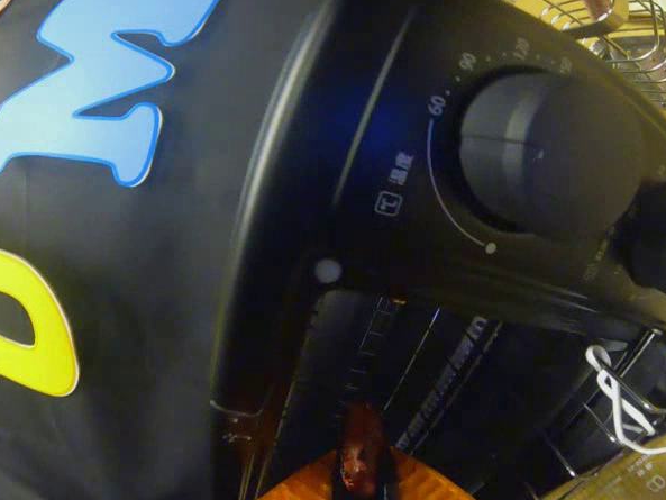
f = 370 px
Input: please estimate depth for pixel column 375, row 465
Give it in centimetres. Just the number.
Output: 9.6
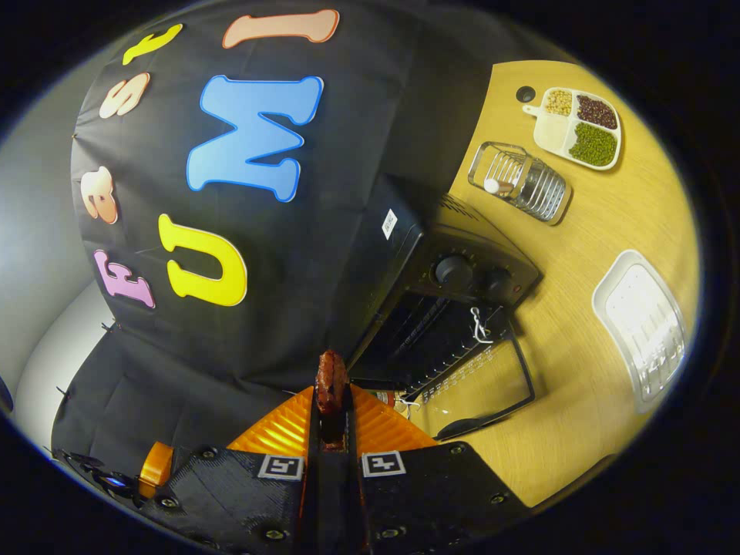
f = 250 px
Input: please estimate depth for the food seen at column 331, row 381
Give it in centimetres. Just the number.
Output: 10.6
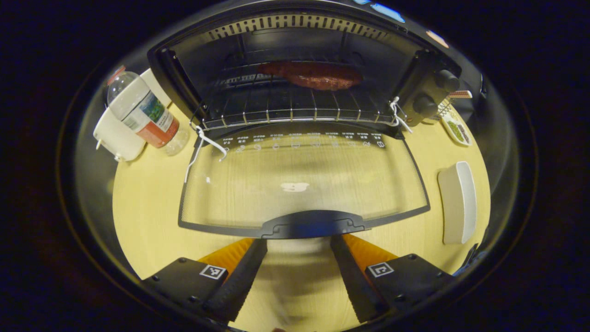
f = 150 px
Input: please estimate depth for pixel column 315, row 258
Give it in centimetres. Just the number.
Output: 14.3
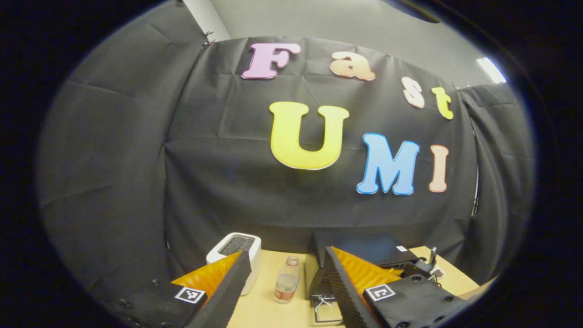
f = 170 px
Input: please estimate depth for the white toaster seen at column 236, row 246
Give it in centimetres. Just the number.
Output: 47.3
